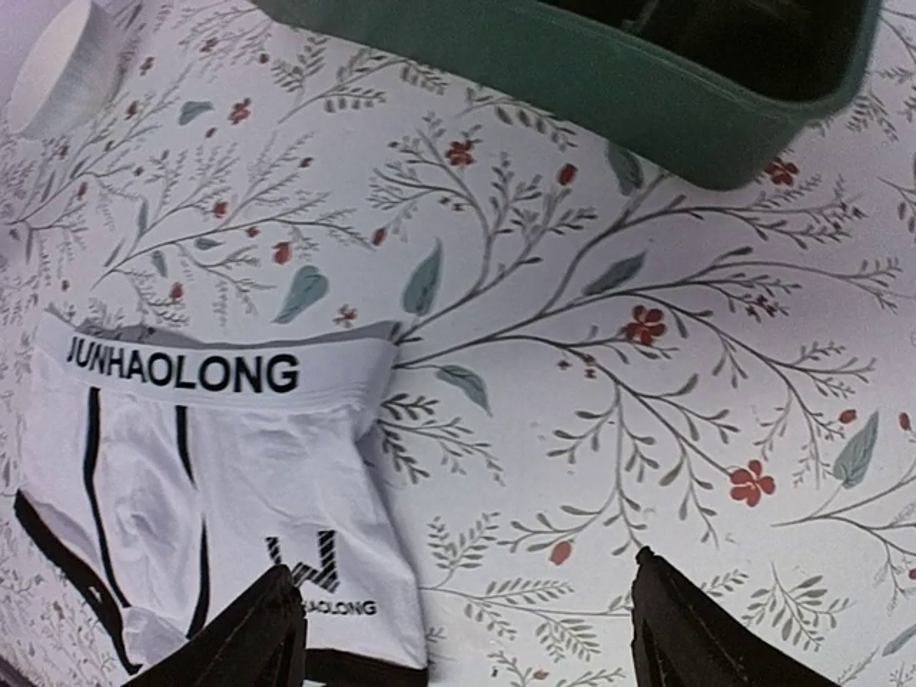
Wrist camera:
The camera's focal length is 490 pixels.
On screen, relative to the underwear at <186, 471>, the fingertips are lower.
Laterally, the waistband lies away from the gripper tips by 2.8 inches to the left.
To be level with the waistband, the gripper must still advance 4.9 inches.
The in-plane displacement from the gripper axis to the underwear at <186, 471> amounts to 5.9 inches to the left and 3.0 inches down.
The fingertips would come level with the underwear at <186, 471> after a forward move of 4.7 inches.
